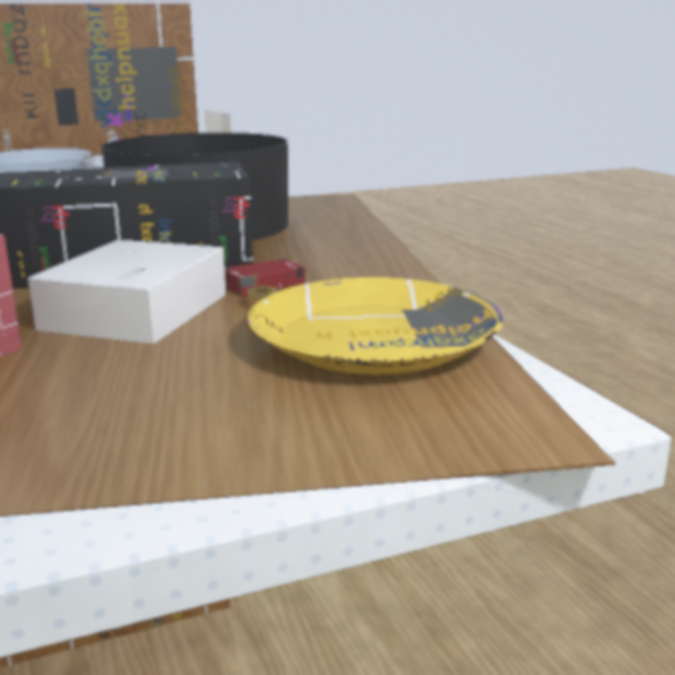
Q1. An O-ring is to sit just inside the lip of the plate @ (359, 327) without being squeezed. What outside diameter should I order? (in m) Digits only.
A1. 0.139

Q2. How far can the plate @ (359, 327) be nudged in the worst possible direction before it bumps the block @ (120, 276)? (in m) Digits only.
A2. 0.049

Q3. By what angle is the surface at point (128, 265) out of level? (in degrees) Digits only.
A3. 3

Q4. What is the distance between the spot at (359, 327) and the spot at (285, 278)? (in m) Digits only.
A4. 0.103

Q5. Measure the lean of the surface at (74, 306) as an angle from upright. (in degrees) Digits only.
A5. 0

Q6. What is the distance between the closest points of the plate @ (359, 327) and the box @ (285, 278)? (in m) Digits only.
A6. 0.045

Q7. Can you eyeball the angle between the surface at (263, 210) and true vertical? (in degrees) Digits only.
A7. 1

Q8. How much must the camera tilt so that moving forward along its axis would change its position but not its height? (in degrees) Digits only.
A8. 21

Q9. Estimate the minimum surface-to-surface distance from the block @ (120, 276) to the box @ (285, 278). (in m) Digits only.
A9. 0.006

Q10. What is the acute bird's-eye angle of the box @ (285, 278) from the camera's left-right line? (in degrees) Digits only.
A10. 32

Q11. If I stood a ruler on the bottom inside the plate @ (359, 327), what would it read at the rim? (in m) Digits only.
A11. 0.013

